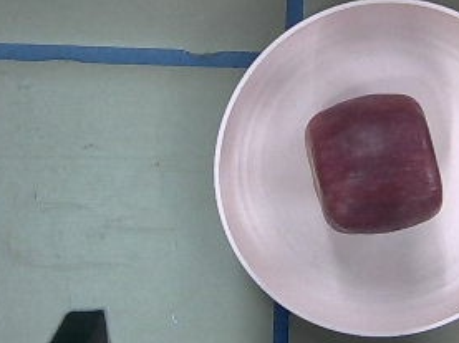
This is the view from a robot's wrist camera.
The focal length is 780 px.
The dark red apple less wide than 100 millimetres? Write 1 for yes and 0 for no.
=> 1
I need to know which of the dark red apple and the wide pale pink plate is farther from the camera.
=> The wide pale pink plate
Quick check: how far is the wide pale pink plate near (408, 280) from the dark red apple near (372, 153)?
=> About 121 millimetres
